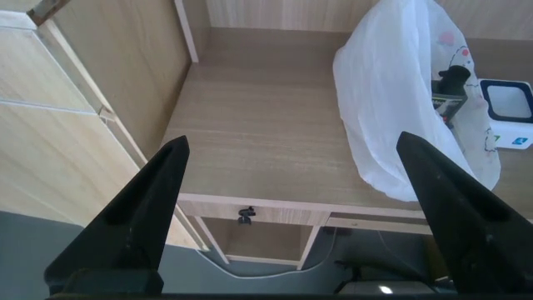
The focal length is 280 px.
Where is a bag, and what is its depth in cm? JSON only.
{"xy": [405, 44], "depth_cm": 36.0}
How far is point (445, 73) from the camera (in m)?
0.418
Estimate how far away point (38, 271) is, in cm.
107.7
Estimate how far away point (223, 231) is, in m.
0.909
